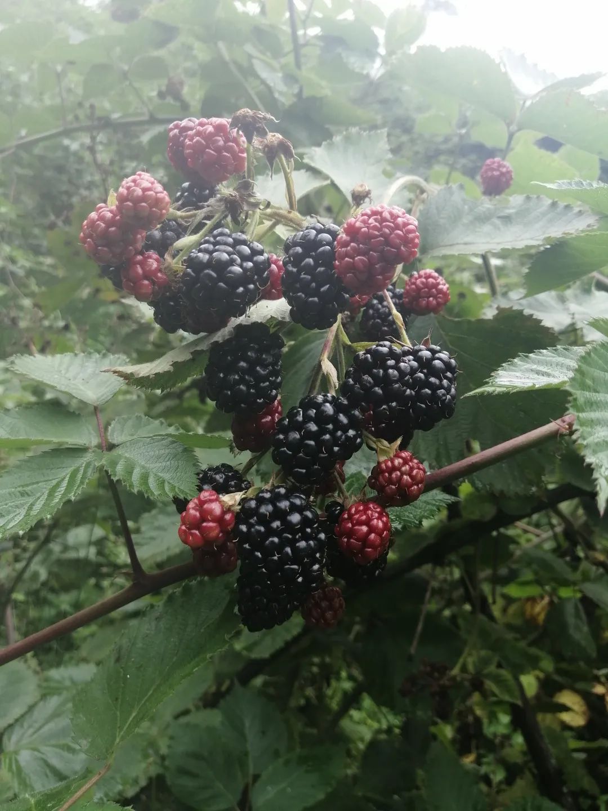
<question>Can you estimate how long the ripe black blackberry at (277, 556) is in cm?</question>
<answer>2.7 centimetres</answer>
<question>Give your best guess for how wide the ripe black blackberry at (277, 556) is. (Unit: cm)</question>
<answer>1.6 centimetres</answer>
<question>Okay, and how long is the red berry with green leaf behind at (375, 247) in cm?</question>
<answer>1.9 centimetres</answer>
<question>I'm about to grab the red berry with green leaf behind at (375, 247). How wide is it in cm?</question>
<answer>1.4 centimetres</answer>
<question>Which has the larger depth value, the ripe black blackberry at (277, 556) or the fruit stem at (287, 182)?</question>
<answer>the fruit stem</answer>
